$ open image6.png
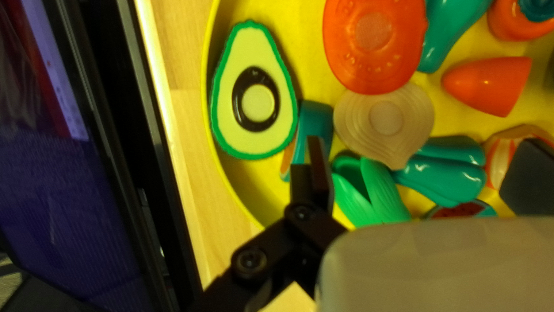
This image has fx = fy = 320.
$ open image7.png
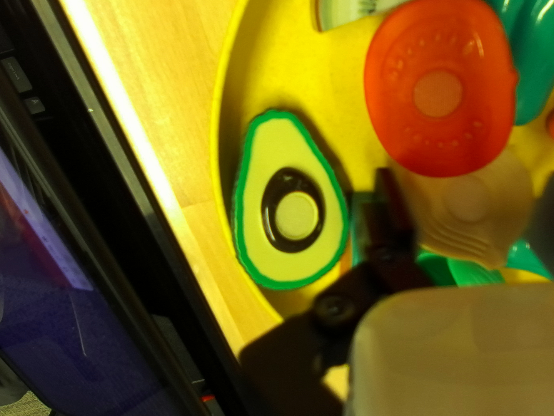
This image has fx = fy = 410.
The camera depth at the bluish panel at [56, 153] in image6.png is 0.197 m.
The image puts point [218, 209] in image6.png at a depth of 0.223 m.
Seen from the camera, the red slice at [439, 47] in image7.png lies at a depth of 0.120 m.
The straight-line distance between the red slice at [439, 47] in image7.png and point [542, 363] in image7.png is 0.094 m.
